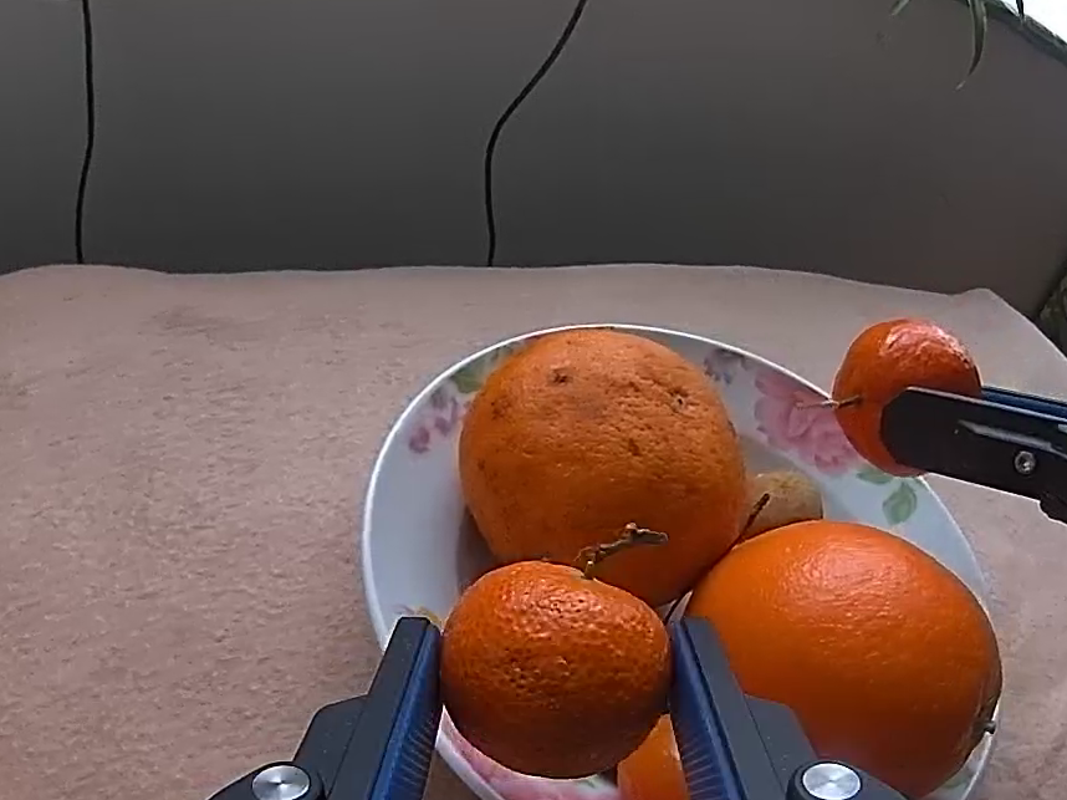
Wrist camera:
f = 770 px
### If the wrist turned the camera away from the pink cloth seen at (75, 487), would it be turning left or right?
right

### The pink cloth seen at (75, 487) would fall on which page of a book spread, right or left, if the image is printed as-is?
left

